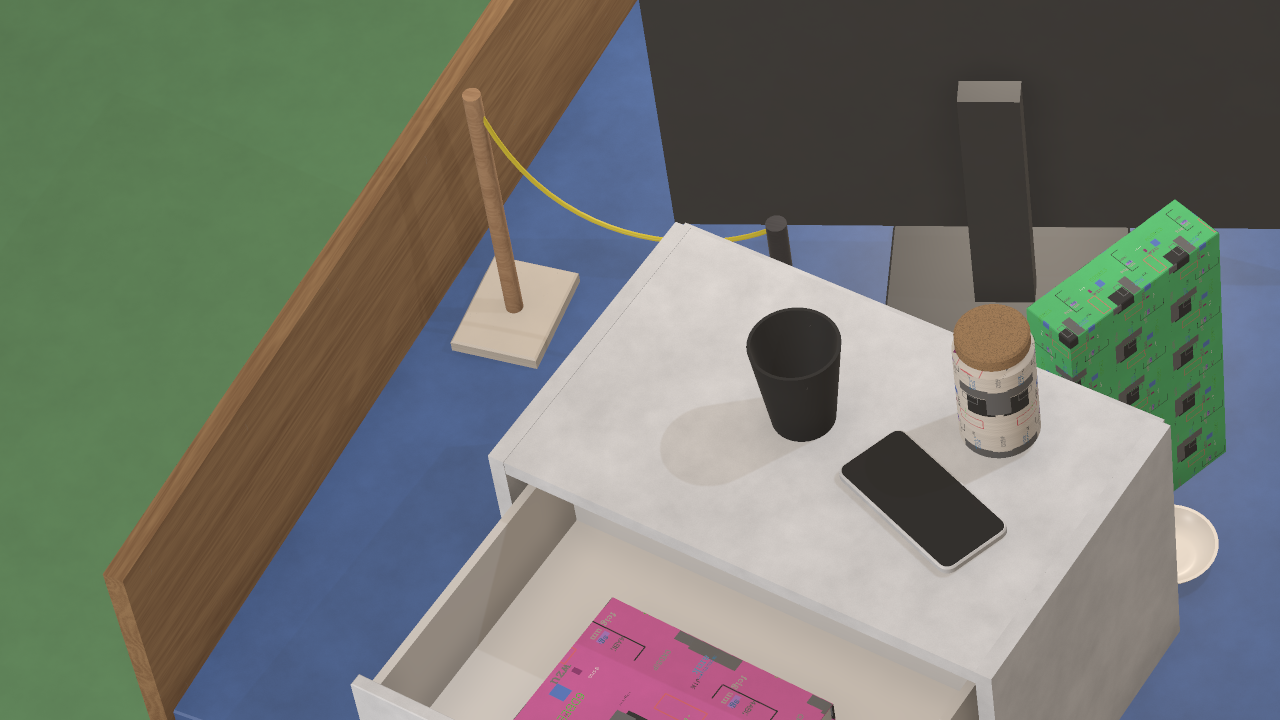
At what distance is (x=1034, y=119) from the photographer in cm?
426.2

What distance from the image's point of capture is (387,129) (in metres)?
5.502

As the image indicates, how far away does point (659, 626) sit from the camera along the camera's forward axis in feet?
13.135

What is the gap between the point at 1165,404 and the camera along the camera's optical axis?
4170 mm

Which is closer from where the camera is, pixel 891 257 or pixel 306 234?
pixel 891 257

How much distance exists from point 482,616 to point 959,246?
0.683 metres

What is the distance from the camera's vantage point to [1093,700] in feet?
13.261

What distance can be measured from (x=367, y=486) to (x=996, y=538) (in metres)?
0.721

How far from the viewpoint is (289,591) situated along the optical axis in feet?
14.136

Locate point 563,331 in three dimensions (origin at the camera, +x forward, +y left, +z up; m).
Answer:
(4.468, 0.071, 0.026)

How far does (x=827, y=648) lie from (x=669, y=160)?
0.558m

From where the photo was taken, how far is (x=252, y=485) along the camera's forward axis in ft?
13.957

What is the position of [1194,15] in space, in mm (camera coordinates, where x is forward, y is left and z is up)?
(4138, -475, 295)

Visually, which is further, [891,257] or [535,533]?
[891,257]

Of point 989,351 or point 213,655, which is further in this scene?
point 213,655

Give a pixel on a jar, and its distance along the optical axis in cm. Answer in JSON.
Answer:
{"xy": [996, 381], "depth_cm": 387.1}

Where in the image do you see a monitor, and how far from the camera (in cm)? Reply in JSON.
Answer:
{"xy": [969, 127], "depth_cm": 424.0}

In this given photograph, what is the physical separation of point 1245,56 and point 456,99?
28.86 inches

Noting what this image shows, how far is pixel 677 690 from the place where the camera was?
12.991ft
